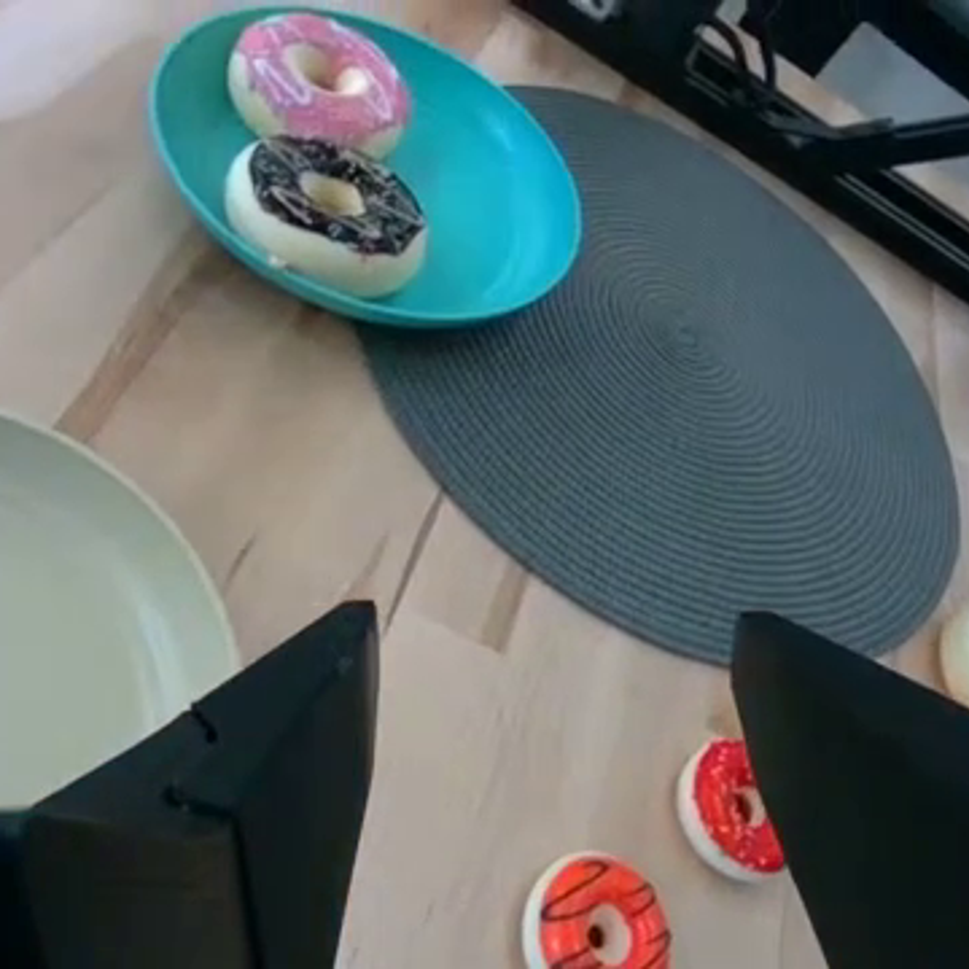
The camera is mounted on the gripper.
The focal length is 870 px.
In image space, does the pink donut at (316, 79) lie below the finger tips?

no

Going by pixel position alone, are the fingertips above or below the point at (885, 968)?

above

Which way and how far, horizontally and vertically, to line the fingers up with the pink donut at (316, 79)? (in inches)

left 3.5 and up 3.8

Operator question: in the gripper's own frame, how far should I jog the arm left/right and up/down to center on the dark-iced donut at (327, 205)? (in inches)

left 2.9 and up 1.8

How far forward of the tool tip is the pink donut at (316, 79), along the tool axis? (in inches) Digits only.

12.9

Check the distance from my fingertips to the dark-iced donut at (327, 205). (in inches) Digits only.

10.4

